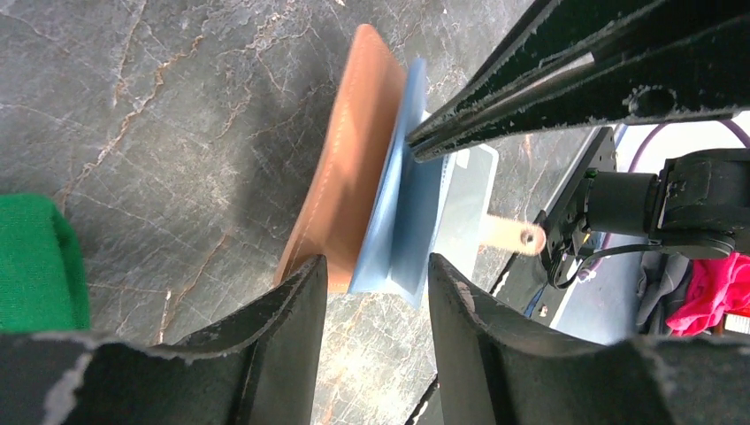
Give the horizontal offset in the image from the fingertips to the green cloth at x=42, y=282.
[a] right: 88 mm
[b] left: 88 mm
[b] left: 88 mm
